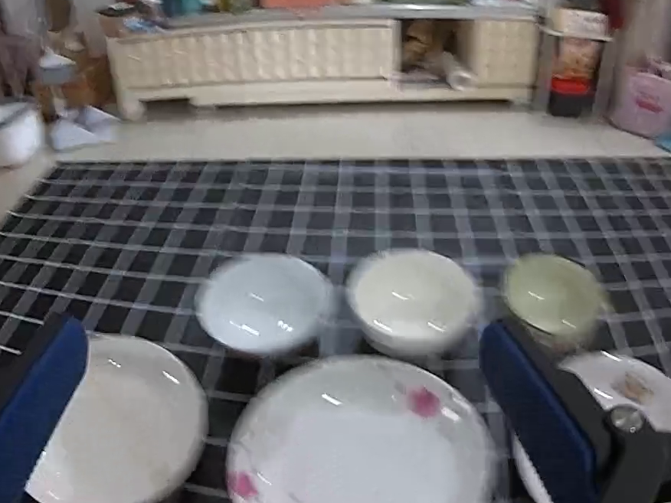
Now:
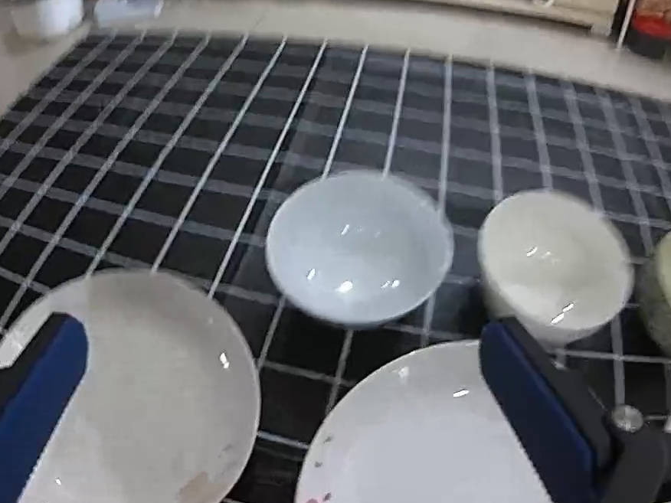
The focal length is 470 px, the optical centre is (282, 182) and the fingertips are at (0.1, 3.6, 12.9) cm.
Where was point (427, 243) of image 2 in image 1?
[311, 295]
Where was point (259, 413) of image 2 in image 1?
[207, 426]
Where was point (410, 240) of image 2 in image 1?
[300, 296]
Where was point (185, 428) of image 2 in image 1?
[150, 438]
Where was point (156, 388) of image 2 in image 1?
[127, 414]
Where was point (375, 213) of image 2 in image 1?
[276, 280]
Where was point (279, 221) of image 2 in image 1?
[207, 291]
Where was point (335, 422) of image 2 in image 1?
[253, 420]
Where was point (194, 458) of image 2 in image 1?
[157, 456]
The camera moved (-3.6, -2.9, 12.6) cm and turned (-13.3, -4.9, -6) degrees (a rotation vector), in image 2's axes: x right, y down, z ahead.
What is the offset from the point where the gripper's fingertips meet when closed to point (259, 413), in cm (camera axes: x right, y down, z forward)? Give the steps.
In image 1: (207, 426)
Lens distortion: too large to triangulate
Depth ≈ 25.3 cm
Right of the camera ≈ -1.4 cm
Down from the camera ≈ 13.6 cm
Offset = (right, down, depth) - fingertips = (-1.4, 13.6, 25.3) - (0.1, 3.6, 12.9) = (-1.5, 10.0, 12.4) cm
Between the fingers? no
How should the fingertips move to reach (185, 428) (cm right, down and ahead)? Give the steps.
In image 1: (150, 438)
Lens distortion: too large to triangulate
Depth ≈ 23.6 cm
Right of the camera ≈ -5.5 cm
Down from the camera ≈ 13.9 cm
Offset = (right, down, depth) - fingertips = (-5.5, 13.9, 23.6) - (0.1, 3.6, 12.9) = (-5.6, 10.3, 10.7) cm
Between the fingers? no
